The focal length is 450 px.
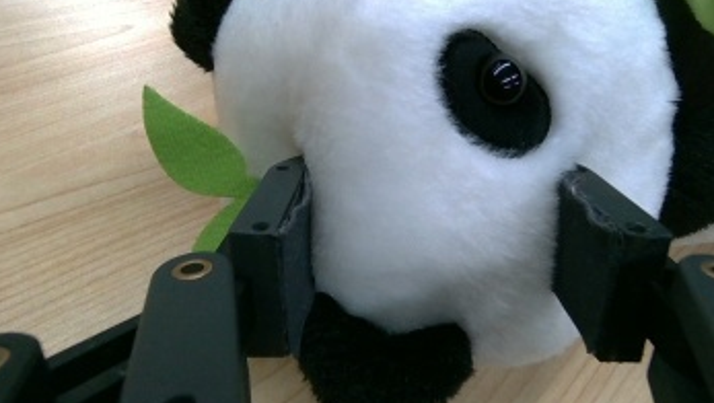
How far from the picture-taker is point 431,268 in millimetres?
80

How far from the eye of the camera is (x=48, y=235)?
0.457ft

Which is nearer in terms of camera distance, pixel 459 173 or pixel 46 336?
pixel 459 173

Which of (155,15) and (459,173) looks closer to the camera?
(459,173)

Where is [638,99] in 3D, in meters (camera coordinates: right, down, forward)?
(0.053, -0.019, 0.080)

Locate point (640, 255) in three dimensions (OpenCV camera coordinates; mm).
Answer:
(42, 8, 63)

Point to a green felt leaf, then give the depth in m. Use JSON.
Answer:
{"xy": [186, 151], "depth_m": 0.124}

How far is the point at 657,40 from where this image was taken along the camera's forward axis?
7.9cm

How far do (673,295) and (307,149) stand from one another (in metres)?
0.065

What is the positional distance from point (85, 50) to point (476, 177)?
0.177 meters

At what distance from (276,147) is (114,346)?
0.051 m

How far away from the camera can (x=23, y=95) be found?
0.165m

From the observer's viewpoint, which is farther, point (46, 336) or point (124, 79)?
point (124, 79)

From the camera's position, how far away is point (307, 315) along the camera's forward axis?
87mm

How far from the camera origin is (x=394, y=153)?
76 mm

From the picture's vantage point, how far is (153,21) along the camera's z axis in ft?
0.655

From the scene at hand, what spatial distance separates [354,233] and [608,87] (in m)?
0.053

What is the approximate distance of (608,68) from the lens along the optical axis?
0.077m
